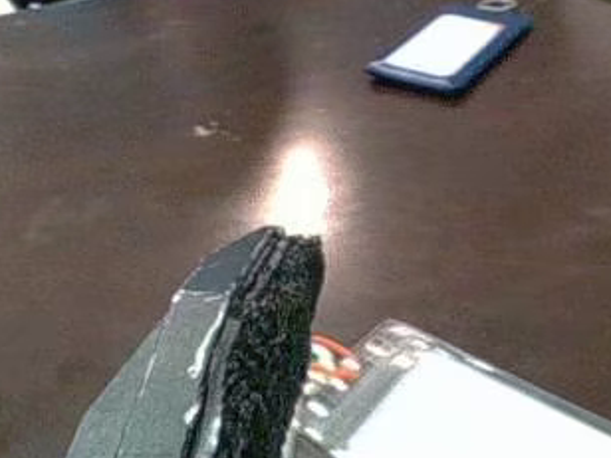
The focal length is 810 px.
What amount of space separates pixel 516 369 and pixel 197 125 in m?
0.263

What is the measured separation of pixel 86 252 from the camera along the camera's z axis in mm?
409

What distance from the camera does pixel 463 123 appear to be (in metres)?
0.438

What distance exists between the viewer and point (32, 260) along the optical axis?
41.1 centimetres

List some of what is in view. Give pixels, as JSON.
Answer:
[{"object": "clear card", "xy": [485, 443]}]

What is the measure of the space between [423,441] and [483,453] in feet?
0.072

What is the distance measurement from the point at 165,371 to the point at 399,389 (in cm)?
23.9

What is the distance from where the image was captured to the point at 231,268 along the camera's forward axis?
9.5cm

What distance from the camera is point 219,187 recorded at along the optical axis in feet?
1.431

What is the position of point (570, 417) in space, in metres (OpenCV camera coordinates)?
(0.094, 0.066, 0.281)

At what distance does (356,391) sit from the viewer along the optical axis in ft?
1.033

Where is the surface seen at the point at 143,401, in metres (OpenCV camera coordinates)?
(-0.015, 0.016, 0.078)

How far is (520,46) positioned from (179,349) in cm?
45.4

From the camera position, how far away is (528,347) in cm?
30.8

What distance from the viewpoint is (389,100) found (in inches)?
18.68
